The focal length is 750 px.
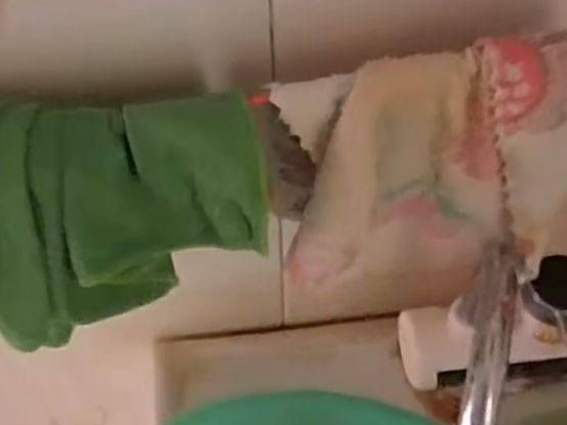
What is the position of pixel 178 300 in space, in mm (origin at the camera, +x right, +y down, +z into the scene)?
(-118, 97, 845)

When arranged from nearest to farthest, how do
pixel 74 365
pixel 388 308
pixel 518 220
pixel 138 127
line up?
pixel 138 127 < pixel 518 220 < pixel 388 308 < pixel 74 365

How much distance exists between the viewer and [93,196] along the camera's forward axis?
349 millimetres

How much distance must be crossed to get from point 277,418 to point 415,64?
0.30 metres

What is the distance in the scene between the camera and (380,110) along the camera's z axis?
0.34m

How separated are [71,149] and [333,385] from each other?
39.1cm

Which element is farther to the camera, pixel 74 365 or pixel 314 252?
pixel 74 365

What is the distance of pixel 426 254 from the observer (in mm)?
584

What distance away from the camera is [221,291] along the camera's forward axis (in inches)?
33.19

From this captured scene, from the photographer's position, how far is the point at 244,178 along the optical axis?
1.129 feet

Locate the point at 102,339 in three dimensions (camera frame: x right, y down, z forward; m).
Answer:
(-0.197, 0.136, 0.817)

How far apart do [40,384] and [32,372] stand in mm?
16

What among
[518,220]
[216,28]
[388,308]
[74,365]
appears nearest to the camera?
[216,28]

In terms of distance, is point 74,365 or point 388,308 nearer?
point 388,308

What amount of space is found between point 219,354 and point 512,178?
35.0 centimetres

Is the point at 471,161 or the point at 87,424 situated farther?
the point at 87,424

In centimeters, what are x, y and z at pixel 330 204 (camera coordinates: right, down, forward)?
(2.2, -0.5, 36.6)

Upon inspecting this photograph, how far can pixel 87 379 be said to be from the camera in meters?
0.81

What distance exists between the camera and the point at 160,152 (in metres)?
0.34

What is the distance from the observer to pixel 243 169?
13.44 inches

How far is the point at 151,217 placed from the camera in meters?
0.37

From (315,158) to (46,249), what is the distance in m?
0.14
